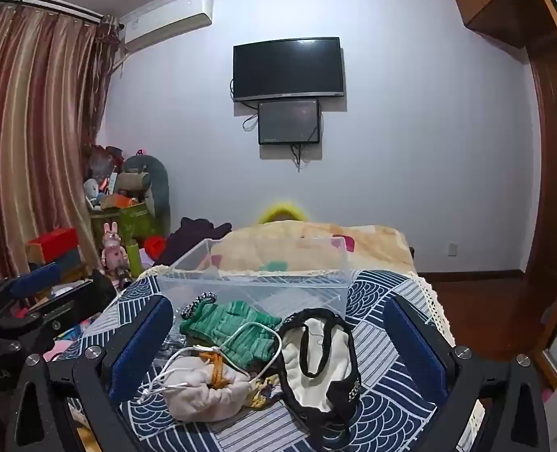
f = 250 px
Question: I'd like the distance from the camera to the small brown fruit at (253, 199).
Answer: I'd need a view that shows the small brown fruit, and this one doesn't.

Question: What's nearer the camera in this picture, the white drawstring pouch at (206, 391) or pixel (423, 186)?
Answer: Going with the white drawstring pouch at (206, 391).

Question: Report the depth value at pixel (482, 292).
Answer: The camera is 4.5 feet from pixel (482, 292).

